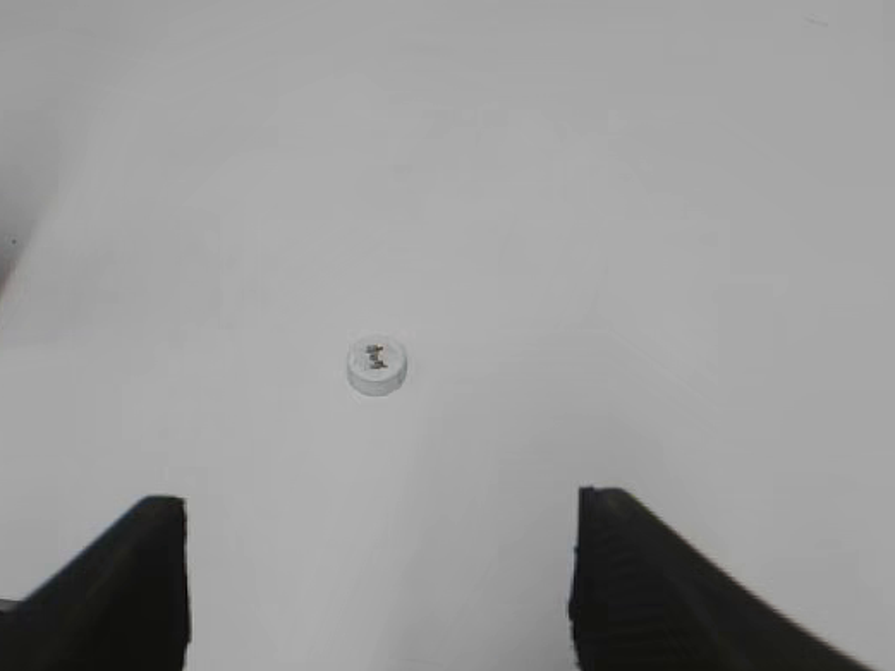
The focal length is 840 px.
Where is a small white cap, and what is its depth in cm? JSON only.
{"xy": [378, 359], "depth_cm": 41.6}
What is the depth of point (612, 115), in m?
0.53
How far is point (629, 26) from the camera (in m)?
0.58
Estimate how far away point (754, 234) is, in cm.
47.2
